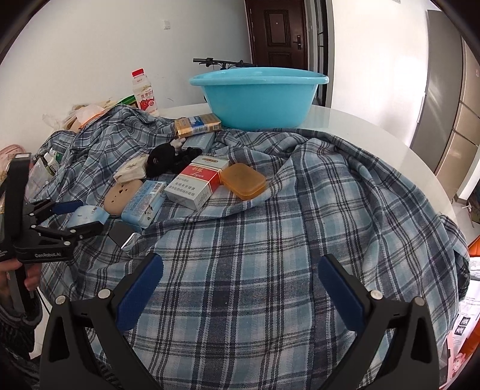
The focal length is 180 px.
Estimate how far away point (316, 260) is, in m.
0.17
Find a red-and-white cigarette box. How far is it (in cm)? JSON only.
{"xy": [197, 183], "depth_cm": 23.6}
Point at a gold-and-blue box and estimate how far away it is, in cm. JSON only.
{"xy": [197, 125], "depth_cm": 32.2}
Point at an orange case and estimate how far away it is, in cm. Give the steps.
Pixel: (242, 180)
Edges: (232, 192), (253, 168)
Span in the image = sqrt((253 - 232)^2 + (192 - 168)^2) = 32 px
Physical span: about 4.4 cm
Distance from the camera = focal length * physical span / span in the image = 180 * 4.4 / 32 = 24.8 cm
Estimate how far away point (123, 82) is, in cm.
75.8
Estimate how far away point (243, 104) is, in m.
0.29
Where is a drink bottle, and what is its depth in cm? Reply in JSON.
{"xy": [145, 93], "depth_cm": 46.7}
